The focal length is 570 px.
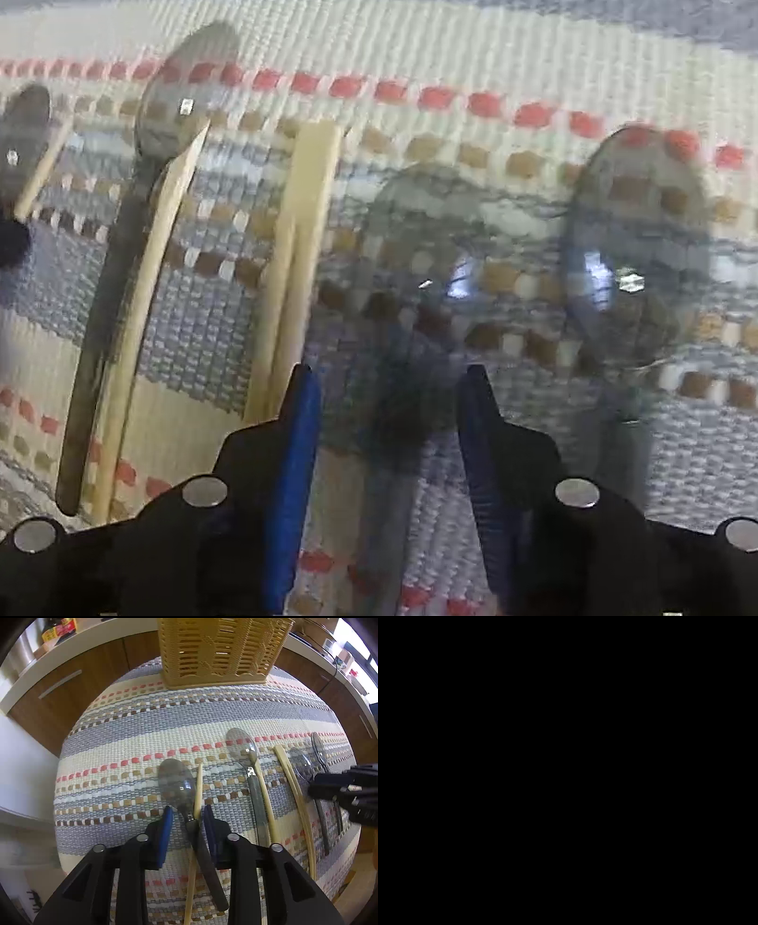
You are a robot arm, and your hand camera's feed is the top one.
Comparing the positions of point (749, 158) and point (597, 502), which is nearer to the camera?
point (597, 502)

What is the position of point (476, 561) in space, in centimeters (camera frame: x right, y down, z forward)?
(2.4, 6.4, 13.0)

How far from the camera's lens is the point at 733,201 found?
0.119m

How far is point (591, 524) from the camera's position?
0.250ft

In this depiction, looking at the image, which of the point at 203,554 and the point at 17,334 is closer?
the point at 203,554

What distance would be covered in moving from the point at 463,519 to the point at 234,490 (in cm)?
6.6

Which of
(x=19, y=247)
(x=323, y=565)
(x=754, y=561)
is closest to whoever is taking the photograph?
(x=754, y=561)

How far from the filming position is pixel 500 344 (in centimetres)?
13.3

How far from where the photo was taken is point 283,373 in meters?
0.145

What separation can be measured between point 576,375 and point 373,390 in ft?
0.162

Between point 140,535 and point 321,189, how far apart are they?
98 mm

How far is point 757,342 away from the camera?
0.380 feet

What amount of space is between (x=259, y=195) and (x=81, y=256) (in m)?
0.070

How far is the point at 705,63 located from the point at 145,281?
0.556 ft

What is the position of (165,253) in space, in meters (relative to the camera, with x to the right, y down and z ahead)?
(-0.064, -0.015, 0.160)

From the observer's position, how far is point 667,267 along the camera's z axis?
0.123m

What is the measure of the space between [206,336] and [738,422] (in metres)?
0.141

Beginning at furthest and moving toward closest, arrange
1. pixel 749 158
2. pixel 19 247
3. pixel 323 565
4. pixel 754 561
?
pixel 19 247, pixel 323 565, pixel 749 158, pixel 754 561

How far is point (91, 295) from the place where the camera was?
0.169 meters

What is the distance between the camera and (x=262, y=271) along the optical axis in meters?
0.151

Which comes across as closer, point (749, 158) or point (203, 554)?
point (203, 554)

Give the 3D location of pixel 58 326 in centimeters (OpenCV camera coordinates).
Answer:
(-10.9, 0.9, 17.2)

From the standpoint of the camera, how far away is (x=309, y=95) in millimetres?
152
